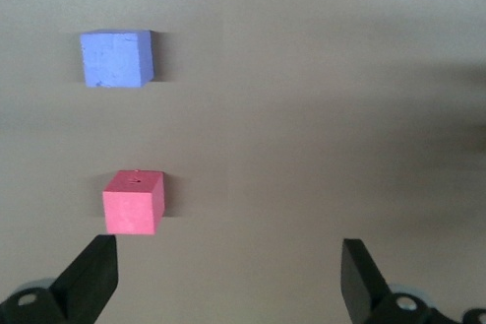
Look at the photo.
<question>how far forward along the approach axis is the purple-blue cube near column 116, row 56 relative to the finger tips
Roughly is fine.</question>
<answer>About 26 cm.</answer>
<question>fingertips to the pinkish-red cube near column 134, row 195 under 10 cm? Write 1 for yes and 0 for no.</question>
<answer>0</answer>
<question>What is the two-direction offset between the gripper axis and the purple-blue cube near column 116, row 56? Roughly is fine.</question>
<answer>Left: 14 cm, up: 10 cm.</answer>
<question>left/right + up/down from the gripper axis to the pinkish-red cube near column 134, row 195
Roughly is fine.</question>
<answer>Left: 14 cm, down: 6 cm.</answer>
